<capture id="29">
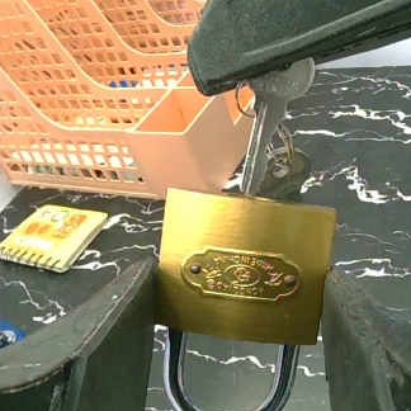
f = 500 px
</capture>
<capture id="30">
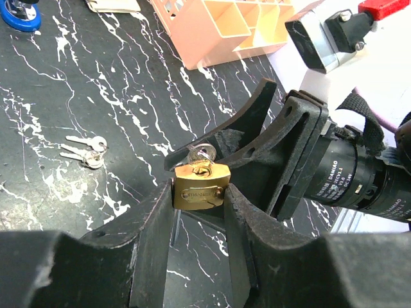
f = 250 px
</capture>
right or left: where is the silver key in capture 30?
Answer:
Left.
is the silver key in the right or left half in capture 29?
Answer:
Right.
